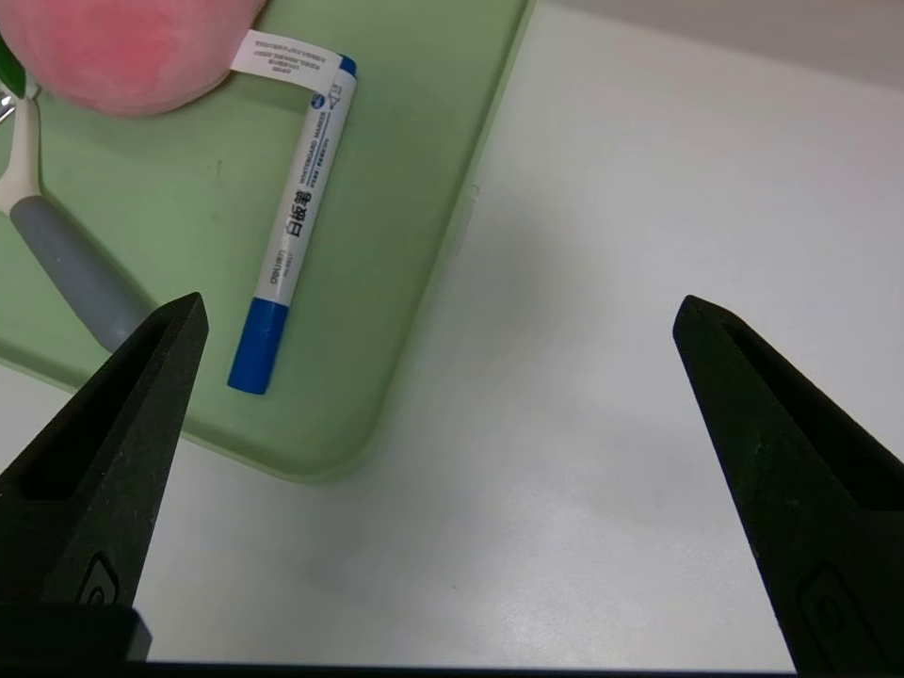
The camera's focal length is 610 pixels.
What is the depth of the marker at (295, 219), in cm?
25.0
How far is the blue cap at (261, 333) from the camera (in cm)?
24.4
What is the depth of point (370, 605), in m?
0.25
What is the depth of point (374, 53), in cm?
26.6
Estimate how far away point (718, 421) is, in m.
0.10
